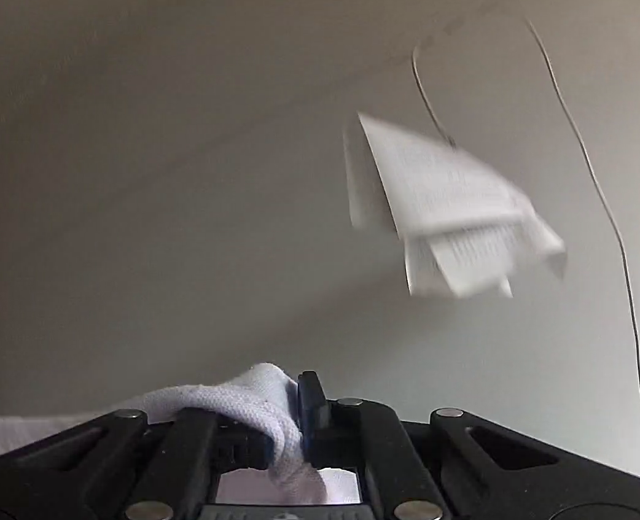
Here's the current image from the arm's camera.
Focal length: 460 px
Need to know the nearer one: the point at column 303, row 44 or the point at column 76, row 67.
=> The point at column 303, row 44
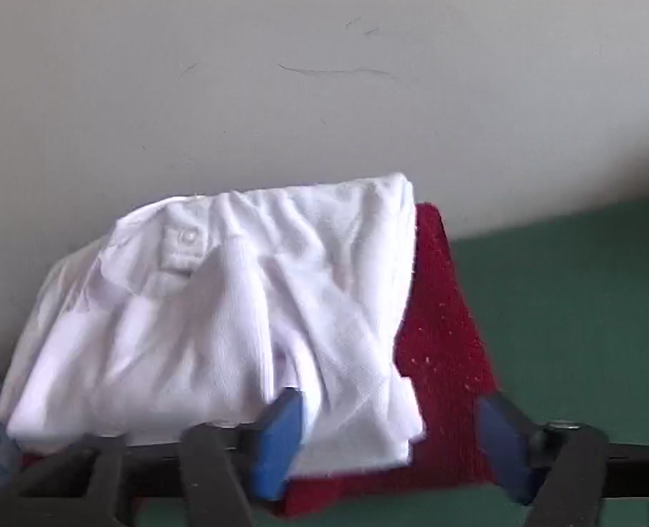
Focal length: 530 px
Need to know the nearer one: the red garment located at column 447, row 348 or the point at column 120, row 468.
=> The point at column 120, row 468
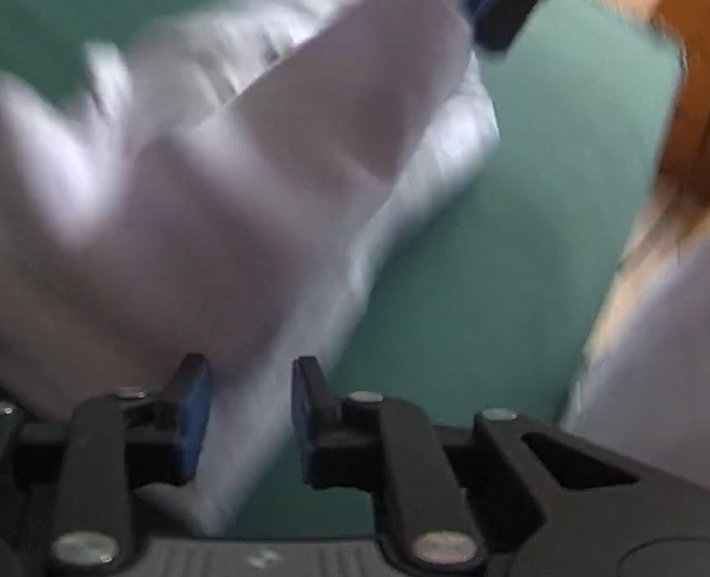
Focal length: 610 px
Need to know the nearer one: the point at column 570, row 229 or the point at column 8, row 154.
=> The point at column 8, row 154
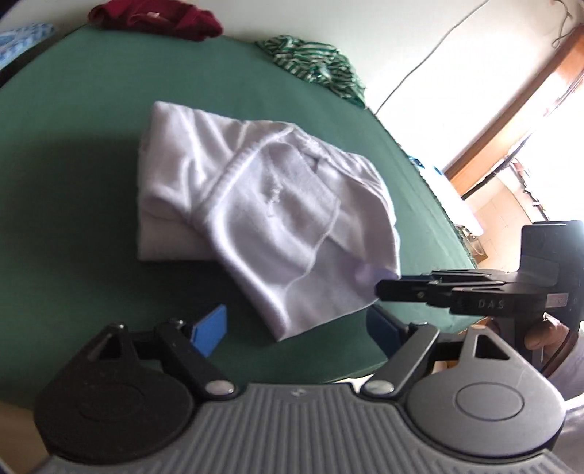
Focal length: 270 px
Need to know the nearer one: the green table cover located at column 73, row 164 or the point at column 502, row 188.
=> The green table cover located at column 73, row 164
